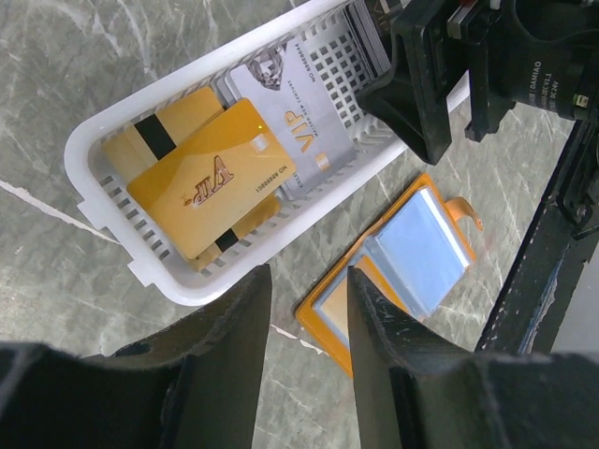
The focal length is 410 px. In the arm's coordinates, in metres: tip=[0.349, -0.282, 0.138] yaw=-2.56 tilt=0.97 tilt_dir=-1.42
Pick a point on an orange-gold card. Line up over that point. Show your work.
Orange-gold card: at (205, 184)
Going straight down, the gripper lands at: (222, 248)
Error right in the picture: about -0.013 m
Error up in the picture: about 0.037 m
Picture right, in the arm's axes = (cos(yaw), sin(yaw)) = (cos(-2.56), sin(-2.56)) = (-0.836, -0.549)
Picture up, in the arm's axes = (-sin(yaw), cos(yaw)) = (0.549, -0.836)
Move = error right * picture right + error up * picture up = -0.013 * (-0.836, -0.549) + 0.037 * (0.549, -0.836) = (0.031, -0.024) m
New position = tip + move = (0.349, -0.282) + (0.031, -0.024) = (0.380, -0.306) m
Distance to move = sqrt(0.031^2 + (-0.024)^2) = 0.039 m
Lined up already (within 0.02 m)? 0.039 >= 0.02, so no
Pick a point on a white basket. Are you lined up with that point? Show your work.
White basket: at (313, 21)
Going straight down, the gripper lands at: (222, 248)
Error right in the picture: about 0.048 m
Error up in the picture: about 0.137 m
Picture right, in the arm's axes = (cos(yaw), sin(yaw)) = (cos(-2.56), sin(-2.56)) = (-0.836, -0.549)
Picture up, in the arm's axes = (-sin(yaw), cos(yaw)) = (0.549, -0.836)
Move = error right * picture right + error up * picture up = 0.048 * (-0.836, -0.549) + 0.137 * (0.549, -0.836) = (0.035, -0.141) m
New position = tip + move = (0.349, -0.282) + (0.035, -0.141) = (0.384, -0.423) m
Distance to move = sqrt(0.035^2 + (-0.141)^2) = 0.145 m
Lined up (within 0.02 m)? 0.145 >= 0.02, so no
